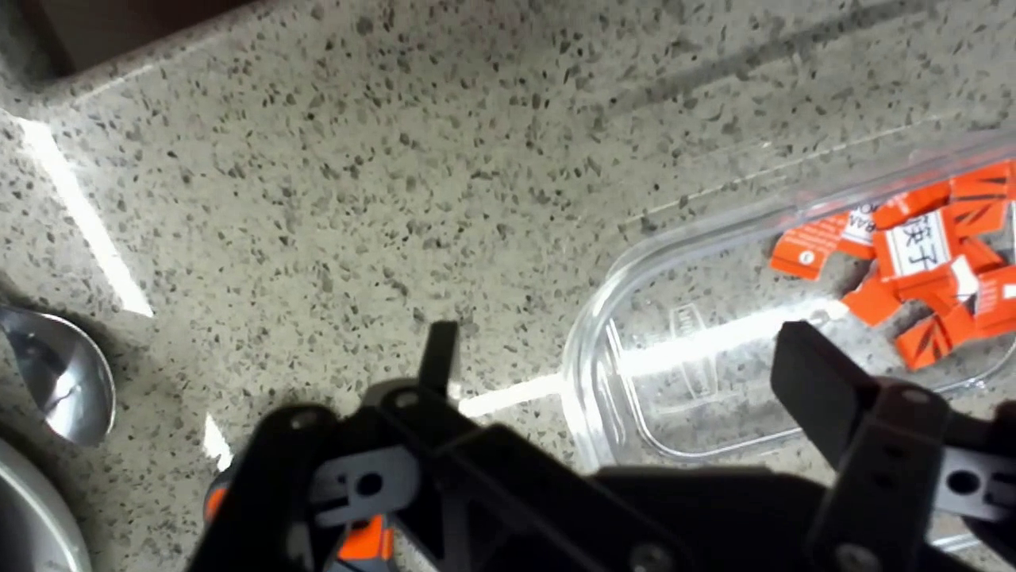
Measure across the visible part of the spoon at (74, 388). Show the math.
Actual span ~ 5.7 cm
Edge pixels: (33, 311), (102, 440)
Span in the image = sqrt((102 - 33)**2 + (440 - 311)**2) = 146 px
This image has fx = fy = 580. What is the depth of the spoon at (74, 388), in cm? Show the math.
Depth = focal length * actual span / span in the image = 580 * 5.7 / 146 = 22.6 cm
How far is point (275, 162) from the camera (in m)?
0.215
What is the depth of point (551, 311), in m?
0.230
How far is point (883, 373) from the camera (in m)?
0.235
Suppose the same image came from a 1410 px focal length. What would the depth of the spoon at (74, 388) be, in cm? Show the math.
Depth = focal length * actual span / span in the image = 1410 * 5.7 / 146 = 55.0 cm
